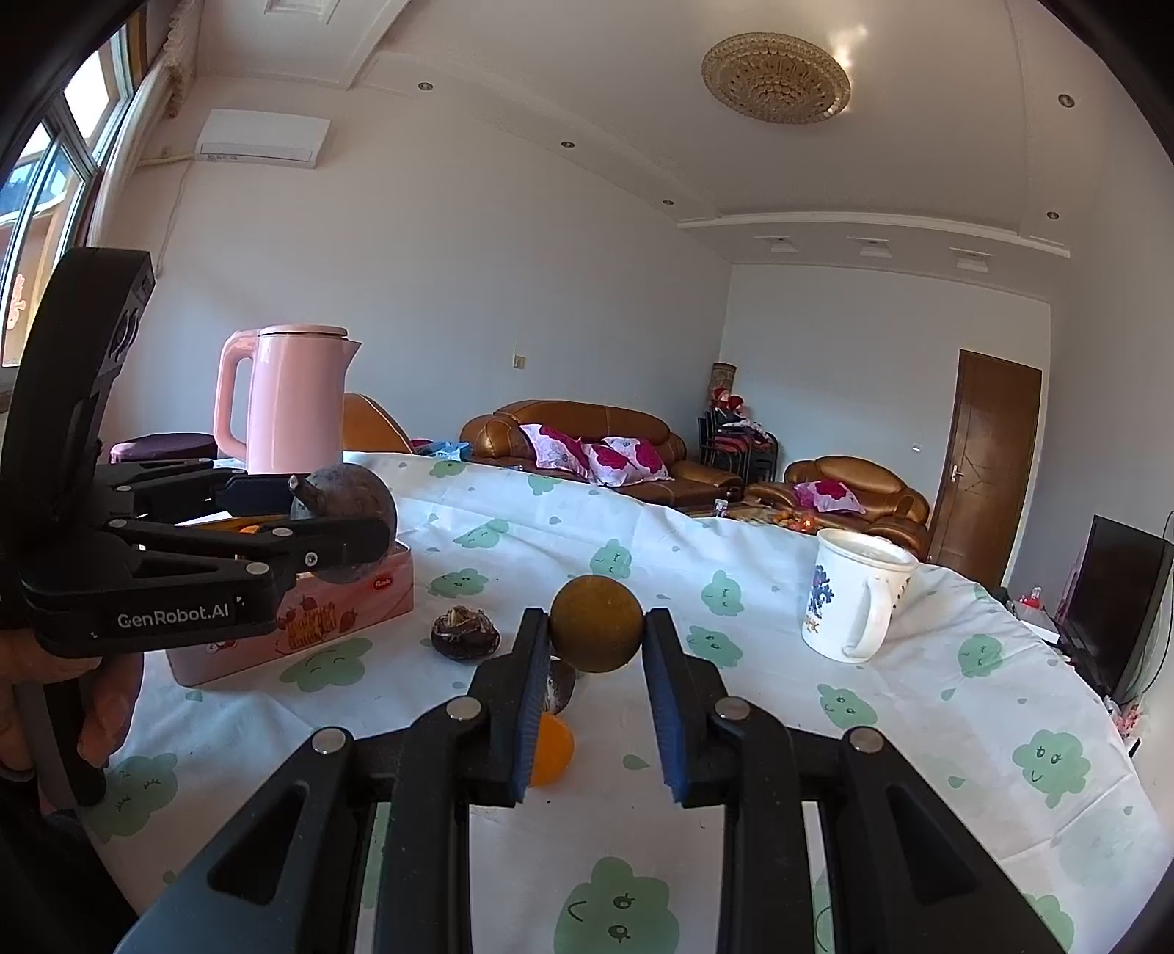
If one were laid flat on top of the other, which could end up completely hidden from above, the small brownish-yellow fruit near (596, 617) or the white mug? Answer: The small brownish-yellow fruit
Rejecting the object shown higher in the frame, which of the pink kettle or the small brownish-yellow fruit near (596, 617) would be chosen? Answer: The small brownish-yellow fruit
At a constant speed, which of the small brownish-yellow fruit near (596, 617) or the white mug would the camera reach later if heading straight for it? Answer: The white mug
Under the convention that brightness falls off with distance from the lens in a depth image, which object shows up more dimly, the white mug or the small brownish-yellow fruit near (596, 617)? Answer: The white mug
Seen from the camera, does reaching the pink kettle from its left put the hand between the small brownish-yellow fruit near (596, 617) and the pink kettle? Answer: No
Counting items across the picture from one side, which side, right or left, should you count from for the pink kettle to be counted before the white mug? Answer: Left
